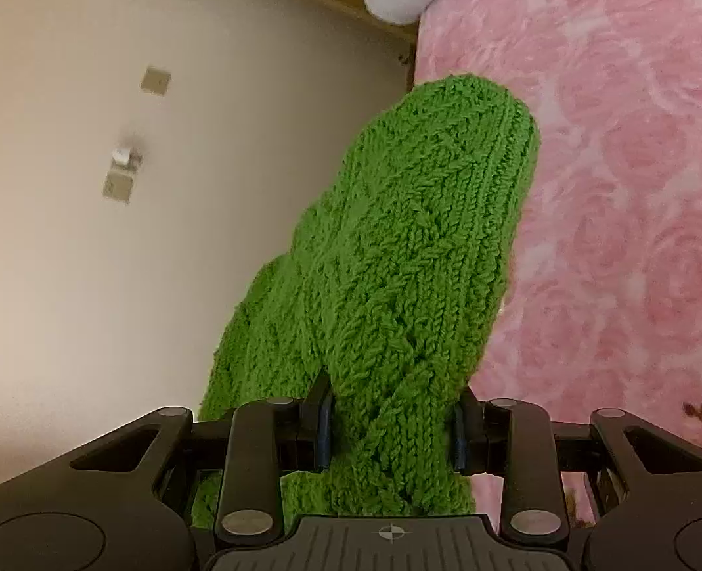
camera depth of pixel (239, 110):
1.507 metres
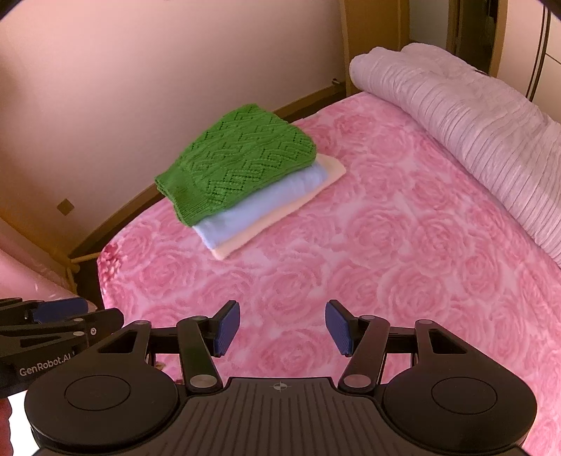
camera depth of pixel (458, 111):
0.445 metres
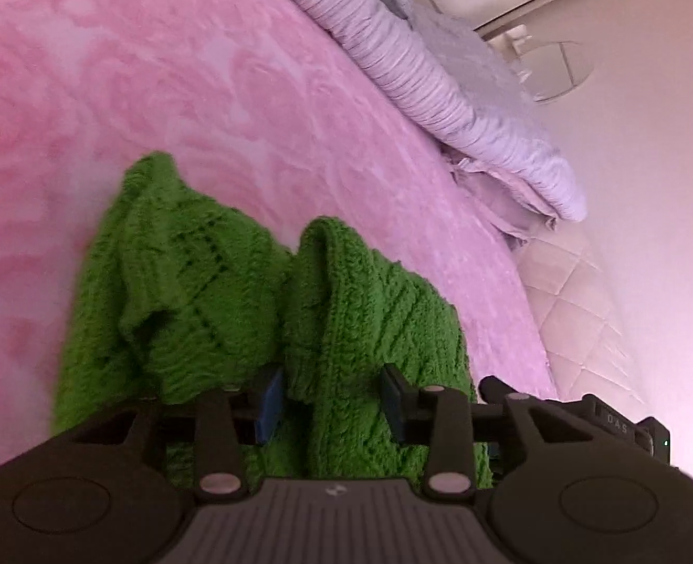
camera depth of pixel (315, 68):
0.443 metres
